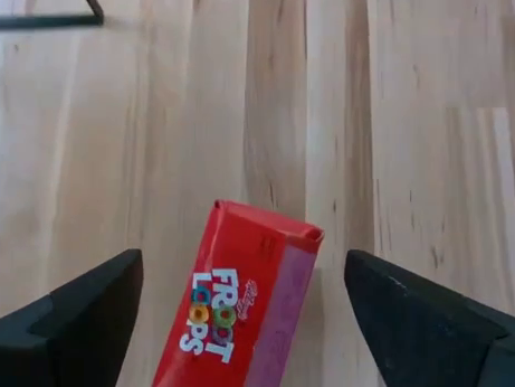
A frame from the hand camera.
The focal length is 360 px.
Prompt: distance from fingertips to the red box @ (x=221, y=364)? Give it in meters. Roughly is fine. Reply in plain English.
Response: I estimate 0.03 m.

